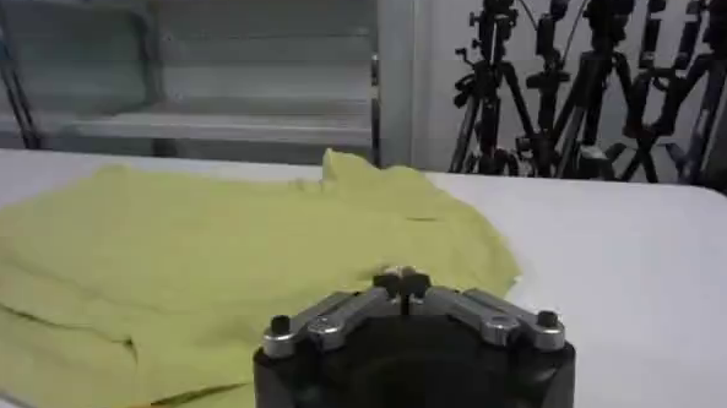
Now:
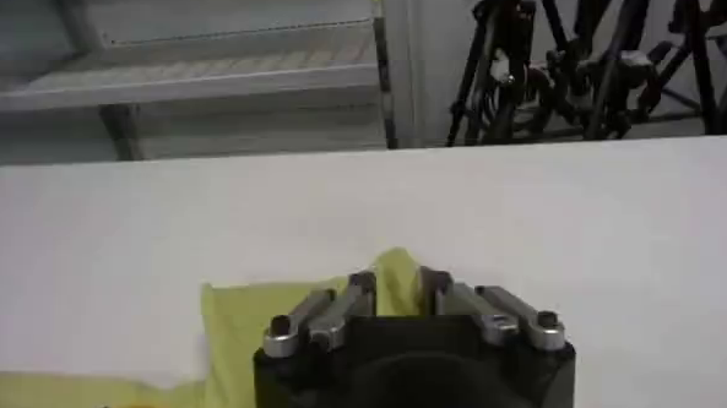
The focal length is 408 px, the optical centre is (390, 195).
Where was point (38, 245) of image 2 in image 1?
[114, 191]
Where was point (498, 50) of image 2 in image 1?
[473, 131]
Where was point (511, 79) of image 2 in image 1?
[481, 154]
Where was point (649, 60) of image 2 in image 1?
[605, 156]
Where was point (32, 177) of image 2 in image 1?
[112, 160]
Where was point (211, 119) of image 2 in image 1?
hidden
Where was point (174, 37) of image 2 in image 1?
[224, 97]
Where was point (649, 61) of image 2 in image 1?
[605, 157]
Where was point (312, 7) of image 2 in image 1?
[336, 87]
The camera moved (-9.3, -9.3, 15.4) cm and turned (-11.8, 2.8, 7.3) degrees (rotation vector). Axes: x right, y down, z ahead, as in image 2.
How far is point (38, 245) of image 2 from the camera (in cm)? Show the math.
In image 1: (114, 191)
Lens distortion: small
Corrected for the turn = (114, 191) rotated by (11.8, -2.8, -7.3) degrees = (76, 143)
Shift in y = 143 - 245 = -102 px
Pixels from centre = 143 - 195 = -52 px
Depth = (focal length * move down - pixels from centre * move ahead) / shift = (408 * (-9.3) - (-52) * 15.4) / (-102) = (-3794.4 - (-800.8)) / (-102) = -2993.6 / (-102) = 29.3 cm
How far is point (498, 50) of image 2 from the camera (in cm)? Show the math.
In image 1: (473, 131)
Lens distortion: small
Corrected for the turn = (473, 131) rotated by (11.8, -2.8, -7.3) degrees = (442, 32)
Shift in x = 442 - 498 = -56 px
Pixels from centre = 442 - 390 = 52 px
Depth = (focal length * move right - pixels from centre * move ahead) / shift = (408 * (-9.3) - 52 * 15.4) / (-56) = (-3794.4 - 800.8) / (-56) = -4595.2 / (-56) = 82.1 cm
